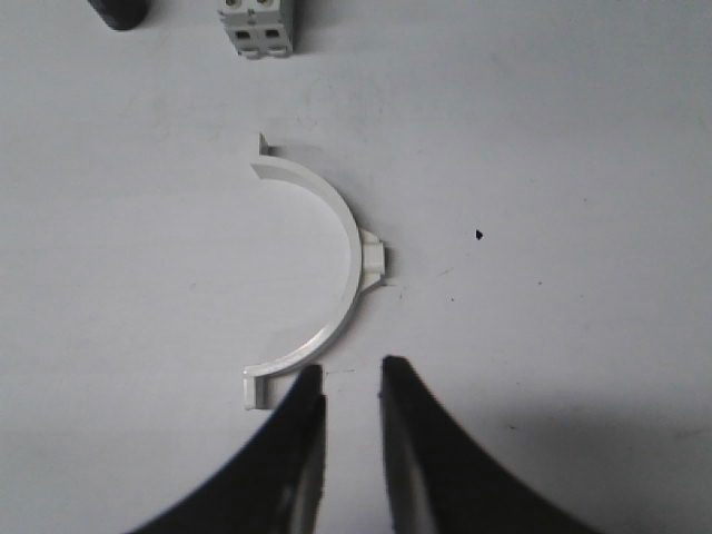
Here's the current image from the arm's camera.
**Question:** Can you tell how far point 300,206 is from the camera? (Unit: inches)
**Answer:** 13

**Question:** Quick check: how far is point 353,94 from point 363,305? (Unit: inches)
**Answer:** 5

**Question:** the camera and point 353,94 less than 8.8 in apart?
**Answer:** No.

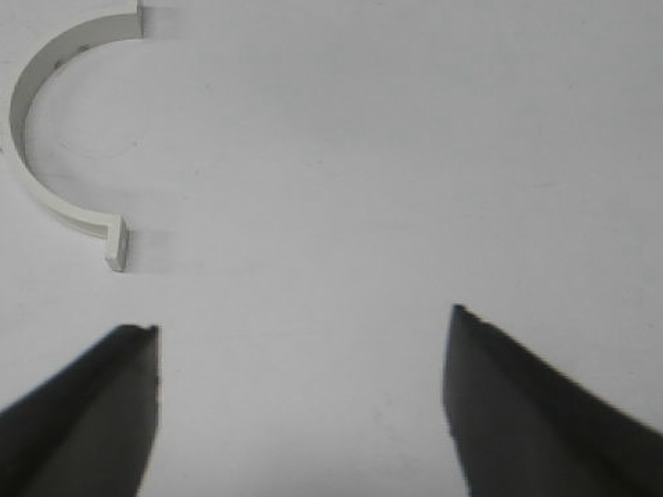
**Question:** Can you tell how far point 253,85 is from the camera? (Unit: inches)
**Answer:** 13

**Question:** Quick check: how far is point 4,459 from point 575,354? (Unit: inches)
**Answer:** 11

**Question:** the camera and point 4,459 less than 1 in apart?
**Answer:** No.

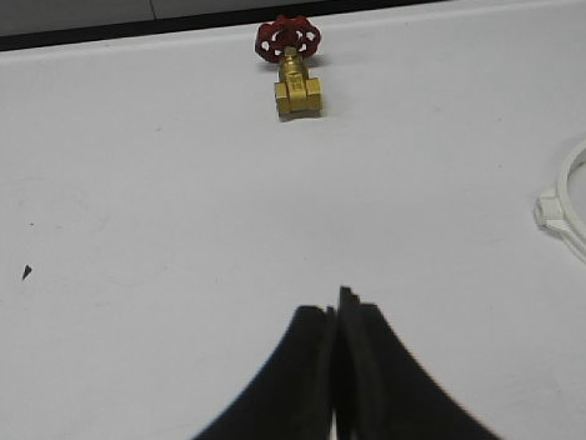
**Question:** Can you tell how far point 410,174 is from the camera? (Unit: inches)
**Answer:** 17

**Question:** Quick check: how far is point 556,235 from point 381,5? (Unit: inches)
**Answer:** 11

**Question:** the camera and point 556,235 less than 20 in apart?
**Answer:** Yes.

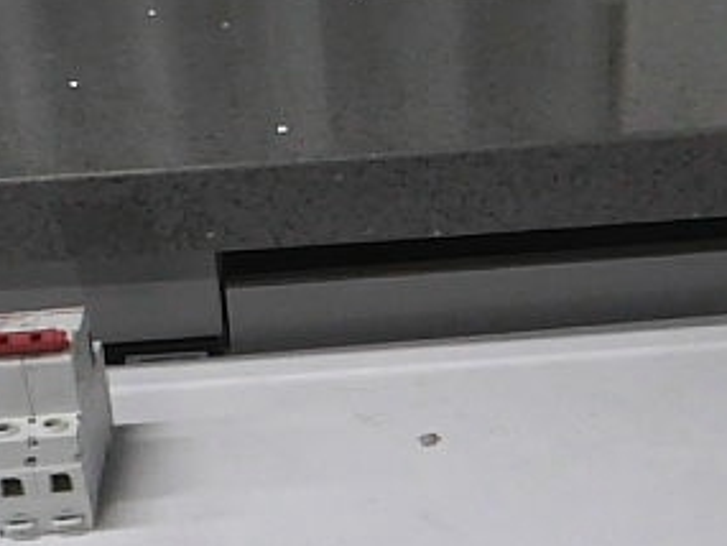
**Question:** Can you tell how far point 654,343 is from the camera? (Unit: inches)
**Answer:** 23

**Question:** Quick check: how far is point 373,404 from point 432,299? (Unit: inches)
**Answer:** 3

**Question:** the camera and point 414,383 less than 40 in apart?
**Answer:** Yes.

